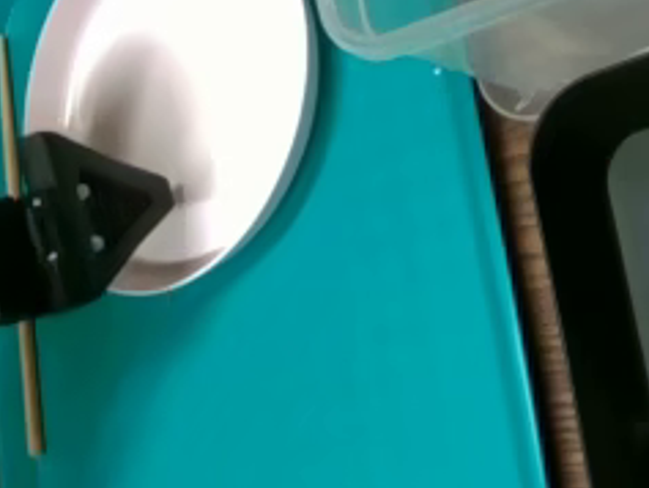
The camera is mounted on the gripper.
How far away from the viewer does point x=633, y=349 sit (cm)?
28
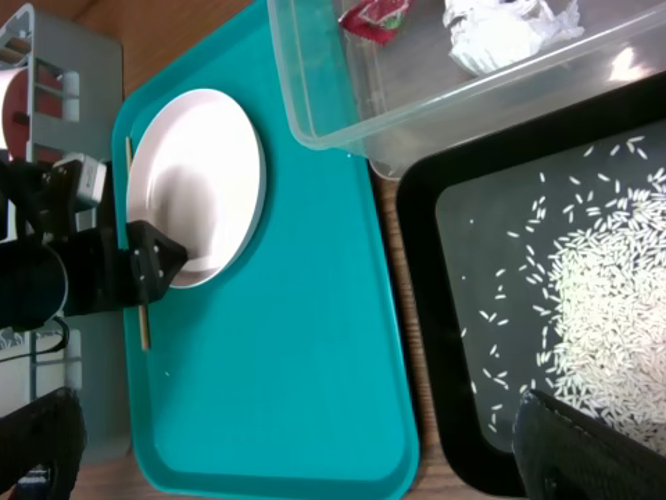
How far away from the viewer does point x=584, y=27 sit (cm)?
26
